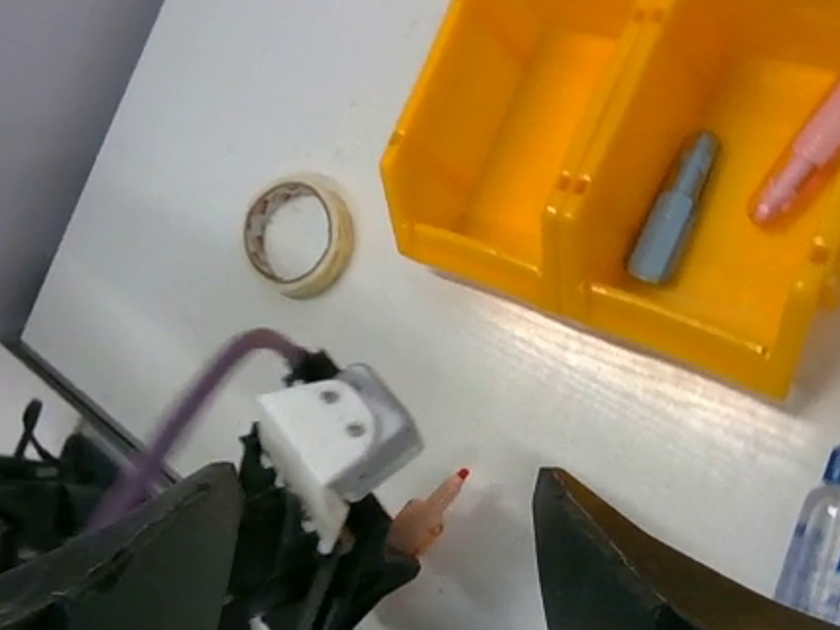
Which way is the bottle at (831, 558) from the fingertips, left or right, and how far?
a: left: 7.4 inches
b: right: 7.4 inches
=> b
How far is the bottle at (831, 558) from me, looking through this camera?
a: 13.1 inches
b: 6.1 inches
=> a
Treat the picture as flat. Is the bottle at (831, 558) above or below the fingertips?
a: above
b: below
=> b
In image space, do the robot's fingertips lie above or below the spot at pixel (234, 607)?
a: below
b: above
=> b
